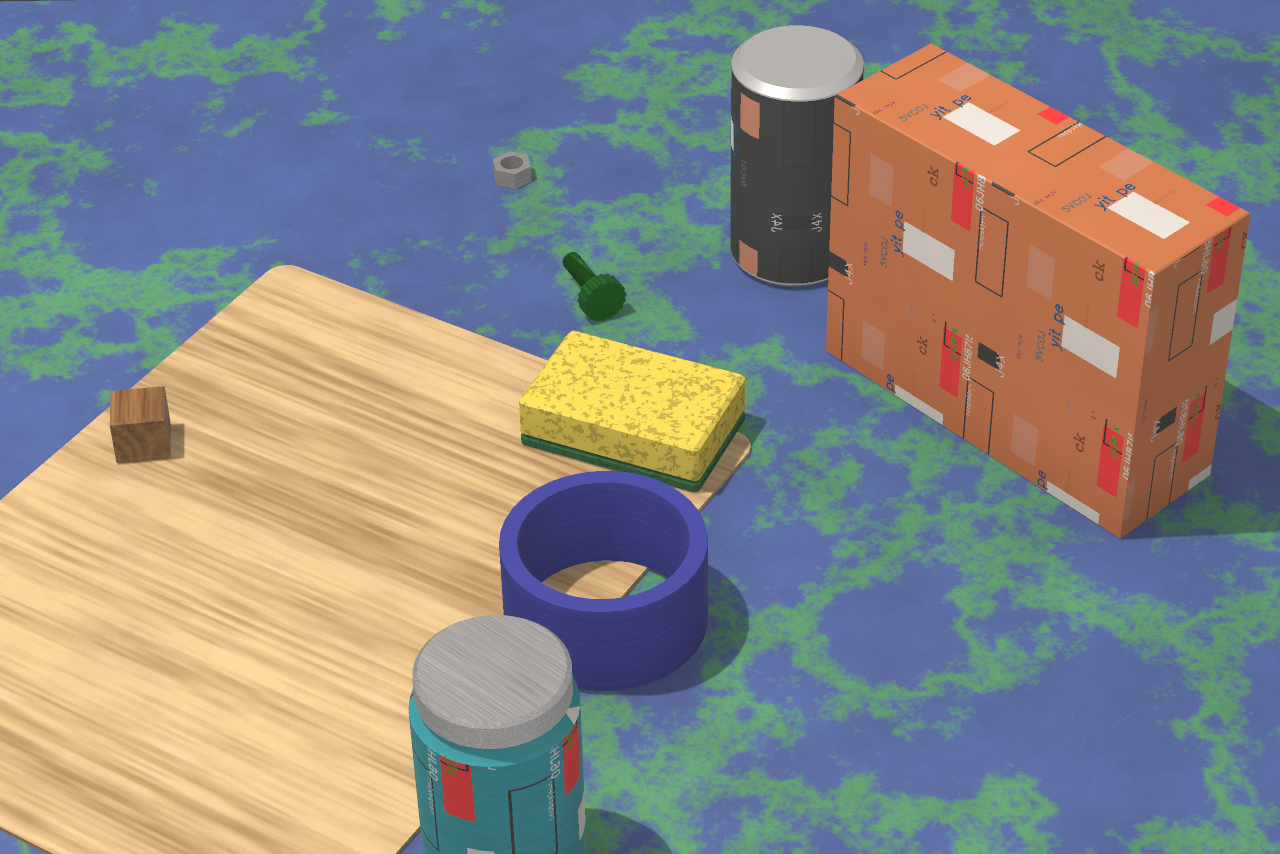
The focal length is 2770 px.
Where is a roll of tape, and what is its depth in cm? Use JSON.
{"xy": [610, 533], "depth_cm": 126.7}
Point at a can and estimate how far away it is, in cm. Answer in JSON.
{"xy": [786, 150], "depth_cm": 138.0}
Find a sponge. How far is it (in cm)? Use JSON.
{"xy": [633, 410], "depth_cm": 131.6}
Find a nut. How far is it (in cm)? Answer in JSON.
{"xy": [512, 170], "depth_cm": 150.5}
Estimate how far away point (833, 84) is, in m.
1.364
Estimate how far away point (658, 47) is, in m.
1.616
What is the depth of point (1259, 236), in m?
1.466
